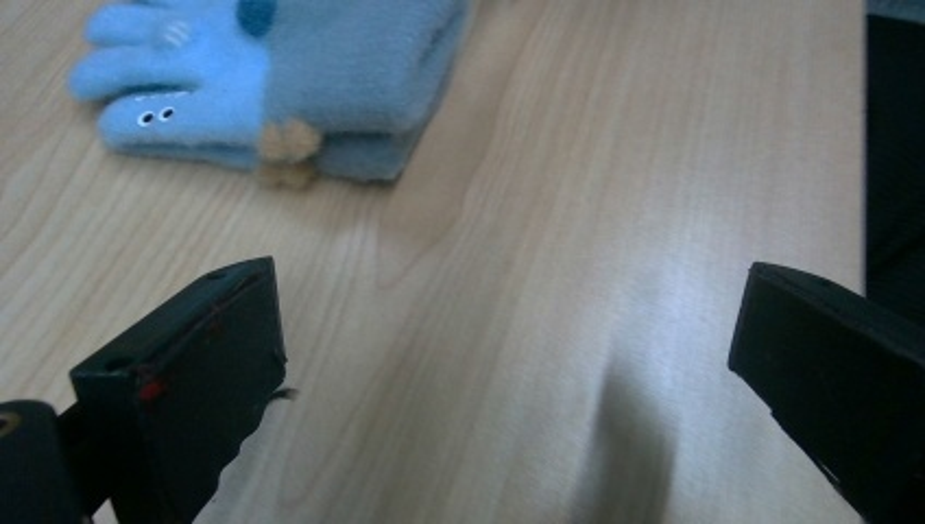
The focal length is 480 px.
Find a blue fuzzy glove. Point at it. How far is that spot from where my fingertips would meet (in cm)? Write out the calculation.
Where the fingertips would meet: pixel (502, 293), depth ≈ 11.4 cm
Blue fuzzy glove: pixel (245, 84), depth ≈ 13.8 cm
Ahead = object depth - fingertip depth = 13.8 - 11.4 = 2.4 cm
Right of the fingertips ≈ -7.3 cm
Down from the fingertips ≈ -6.0 cm
Total distance = √(ahead² + right² + down²) = √(2.4² + (-7.3)² + (-6.0)²) = 9.7 cm
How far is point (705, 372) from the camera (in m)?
0.124
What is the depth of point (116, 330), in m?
0.131
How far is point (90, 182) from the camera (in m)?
0.153
